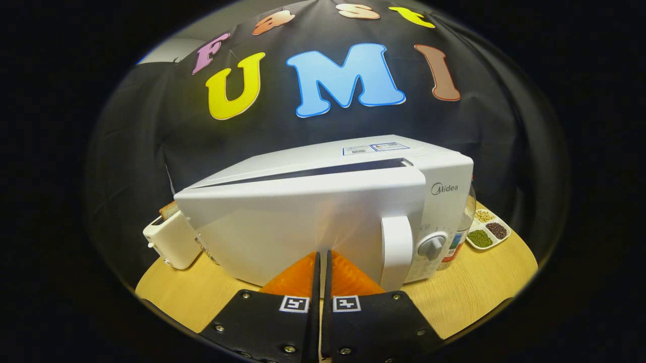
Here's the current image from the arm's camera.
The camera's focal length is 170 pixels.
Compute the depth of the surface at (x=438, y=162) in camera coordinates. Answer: 0.116 m
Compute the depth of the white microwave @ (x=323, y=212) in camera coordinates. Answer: 0.121 m
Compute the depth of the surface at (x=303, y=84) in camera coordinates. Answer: 0.439 m
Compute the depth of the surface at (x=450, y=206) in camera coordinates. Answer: 0.129 m
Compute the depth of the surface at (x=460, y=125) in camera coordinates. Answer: 0.402 m
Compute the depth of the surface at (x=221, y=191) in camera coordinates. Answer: 0.137 m
